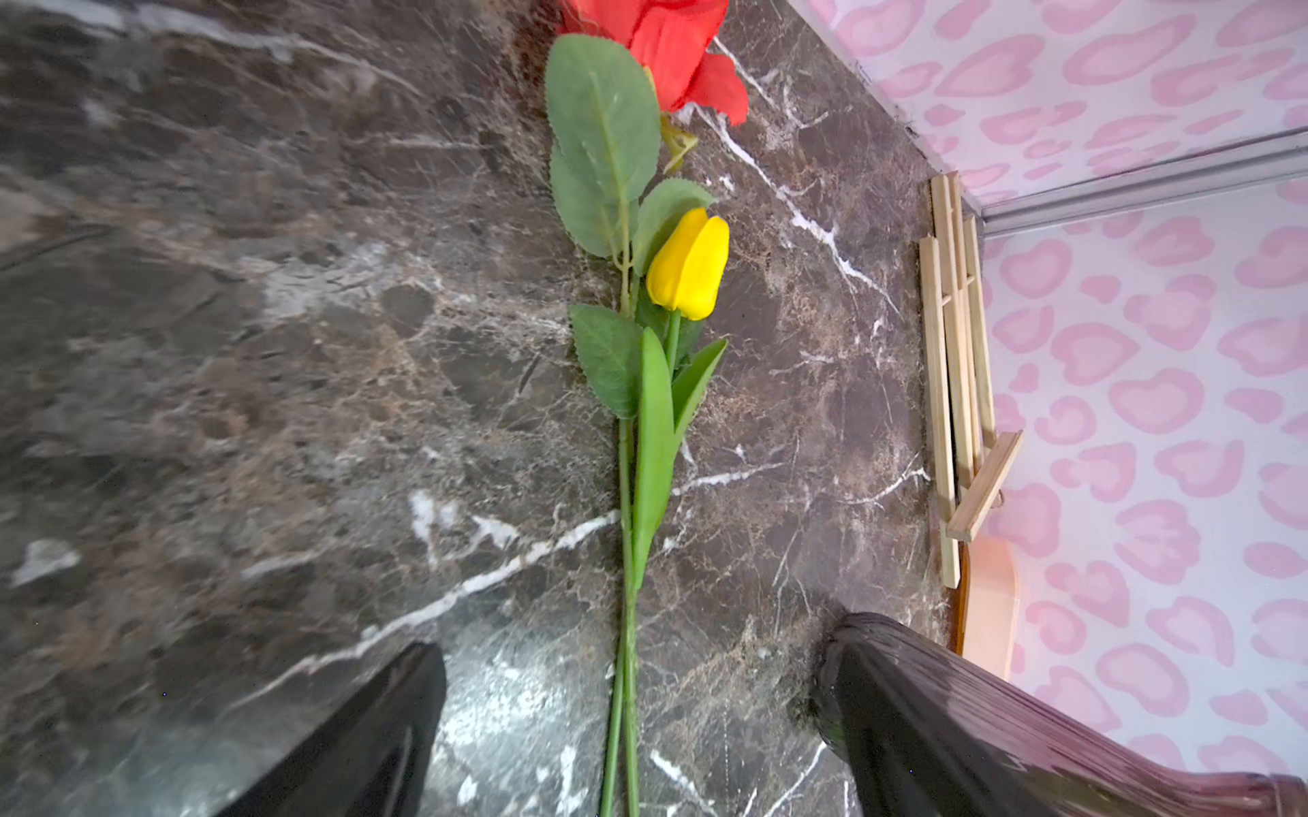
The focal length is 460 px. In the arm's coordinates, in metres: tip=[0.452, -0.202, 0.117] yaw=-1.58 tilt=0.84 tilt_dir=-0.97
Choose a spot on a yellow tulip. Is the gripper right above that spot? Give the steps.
Yellow tulip: at (687, 265)
Spot straight below the gripper: (456, 547)
Error right in the image ~ 0.086 m
Error up in the image ~ 0.105 m
Image right, in the arm's axes = (cos(yaw), sin(yaw)) = (cos(-1.58), sin(-1.58)) = (-0.009, -1.000)
Image up, in the arm's axes = (-sin(yaw), cos(yaw)) = (1.000, -0.009)
Move = error right * image right + error up * image up = 0.086 * (-0.009, -1.000) + 0.105 * (1.000, -0.009) = (0.104, -0.087) m
Target = tip + move = (0.452, -0.202) + (0.104, -0.087) = (0.556, -0.289) m
Length of the move = sqrt(0.104**2 + (-0.087)**2) = 0.136 m
Lined up (within 0.02 m)? 0.136 >= 0.02, so no
